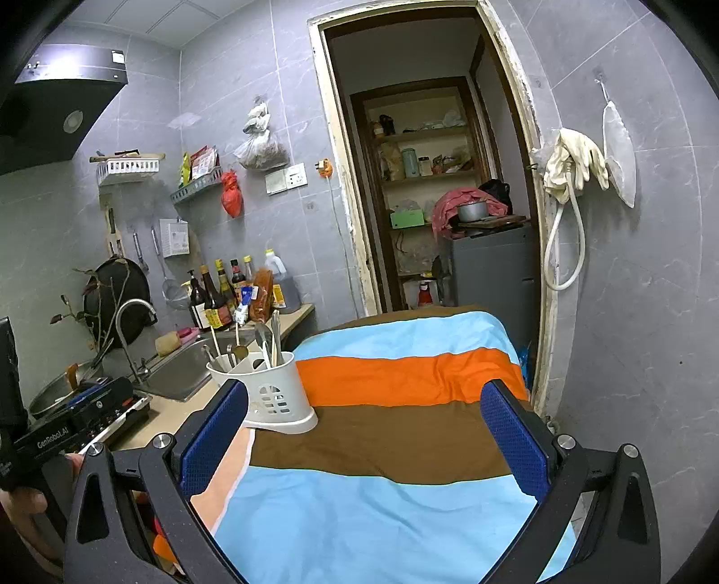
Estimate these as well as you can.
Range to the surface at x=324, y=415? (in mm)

Around 451mm

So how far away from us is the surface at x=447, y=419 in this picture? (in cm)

Around 37.8cm

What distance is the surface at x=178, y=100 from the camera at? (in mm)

Around 885mm

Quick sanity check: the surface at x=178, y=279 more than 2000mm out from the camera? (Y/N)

N

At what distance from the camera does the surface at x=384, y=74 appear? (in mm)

Around 1661mm

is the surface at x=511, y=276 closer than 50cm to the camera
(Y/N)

N

